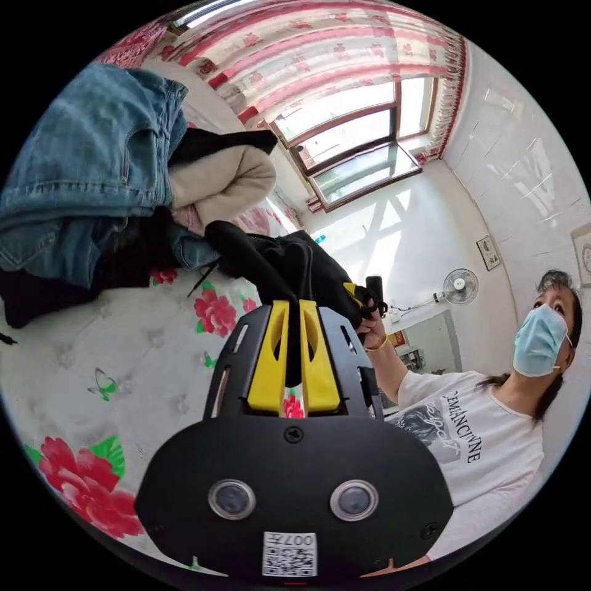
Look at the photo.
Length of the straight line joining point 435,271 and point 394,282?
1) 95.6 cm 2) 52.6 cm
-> 2
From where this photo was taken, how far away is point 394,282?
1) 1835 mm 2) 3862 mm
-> 1
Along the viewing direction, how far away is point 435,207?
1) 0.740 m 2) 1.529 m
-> 2
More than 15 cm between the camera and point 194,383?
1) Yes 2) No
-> 1
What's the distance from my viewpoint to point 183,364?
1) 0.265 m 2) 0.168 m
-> 1
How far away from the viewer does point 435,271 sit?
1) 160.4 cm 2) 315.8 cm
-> 1
